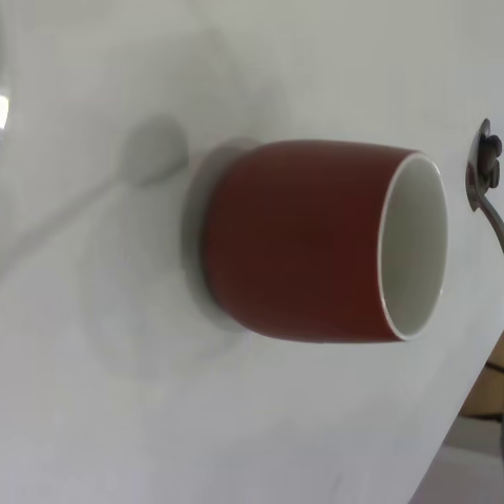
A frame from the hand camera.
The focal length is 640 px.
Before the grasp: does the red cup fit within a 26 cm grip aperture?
Yes.
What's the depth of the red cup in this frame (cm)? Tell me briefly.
The camera is 24.5 cm from the red cup.
